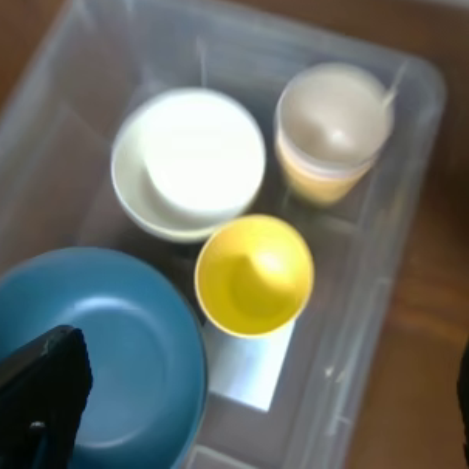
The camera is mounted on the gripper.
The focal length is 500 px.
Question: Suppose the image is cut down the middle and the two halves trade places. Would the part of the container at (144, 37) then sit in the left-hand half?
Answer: no

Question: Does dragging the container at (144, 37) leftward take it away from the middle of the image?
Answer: yes

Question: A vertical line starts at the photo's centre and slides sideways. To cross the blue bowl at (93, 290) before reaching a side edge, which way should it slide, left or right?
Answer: left

